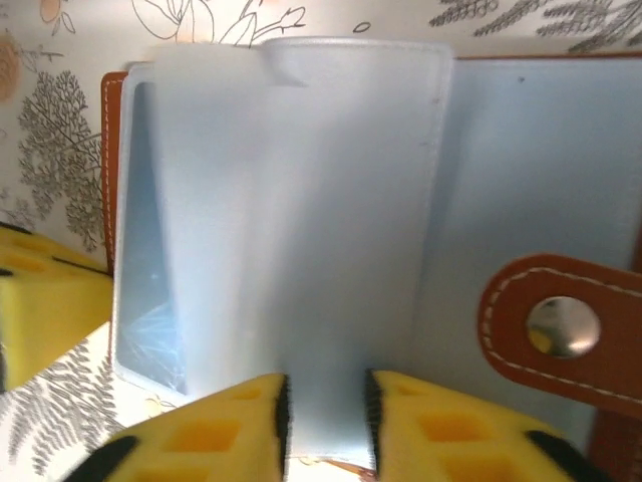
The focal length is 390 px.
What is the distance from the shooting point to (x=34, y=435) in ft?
0.59

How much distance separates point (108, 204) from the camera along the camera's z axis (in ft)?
0.44

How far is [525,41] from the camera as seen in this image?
0.08m

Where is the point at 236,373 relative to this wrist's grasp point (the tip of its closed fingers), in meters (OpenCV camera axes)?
(-0.025, 0.001, 0.014)

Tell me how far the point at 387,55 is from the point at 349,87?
10 millimetres

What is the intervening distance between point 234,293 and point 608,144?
0.09 meters

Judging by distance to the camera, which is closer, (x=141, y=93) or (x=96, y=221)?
(x=141, y=93)

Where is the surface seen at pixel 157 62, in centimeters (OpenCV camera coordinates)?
(-4.6, -4.9, 10.7)

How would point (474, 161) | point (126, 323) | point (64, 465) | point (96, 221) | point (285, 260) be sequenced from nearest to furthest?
1. point (474, 161)
2. point (285, 260)
3. point (126, 323)
4. point (96, 221)
5. point (64, 465)

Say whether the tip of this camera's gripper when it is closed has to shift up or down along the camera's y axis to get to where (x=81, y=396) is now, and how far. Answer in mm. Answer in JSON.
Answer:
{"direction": "down", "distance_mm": 29}

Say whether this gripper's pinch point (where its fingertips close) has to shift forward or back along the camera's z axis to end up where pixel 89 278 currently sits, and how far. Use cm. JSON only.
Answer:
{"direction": "forward", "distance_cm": 3.5}

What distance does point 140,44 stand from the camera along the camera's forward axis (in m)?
0.13

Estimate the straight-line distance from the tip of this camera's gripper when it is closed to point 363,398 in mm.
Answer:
9

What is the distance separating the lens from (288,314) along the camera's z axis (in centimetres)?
9.9

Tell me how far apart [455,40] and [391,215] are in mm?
41

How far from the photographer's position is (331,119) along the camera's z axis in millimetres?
90

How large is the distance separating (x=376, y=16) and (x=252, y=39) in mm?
37

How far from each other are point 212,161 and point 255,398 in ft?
0.20

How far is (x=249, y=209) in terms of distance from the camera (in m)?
0.10

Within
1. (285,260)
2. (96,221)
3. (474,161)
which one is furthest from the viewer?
(96,221)

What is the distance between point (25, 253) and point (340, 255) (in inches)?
4.04

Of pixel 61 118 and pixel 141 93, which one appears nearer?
pixel 141 93

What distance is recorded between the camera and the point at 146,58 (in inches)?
5.04

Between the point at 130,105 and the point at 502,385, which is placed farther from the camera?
the point at 130,105

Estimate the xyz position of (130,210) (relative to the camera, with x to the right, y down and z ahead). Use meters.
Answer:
(-0.057, -0.009, 0.115)

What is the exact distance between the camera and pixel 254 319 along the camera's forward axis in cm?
10.3

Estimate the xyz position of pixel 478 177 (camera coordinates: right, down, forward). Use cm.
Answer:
(3.1, -1.3, 7.8)
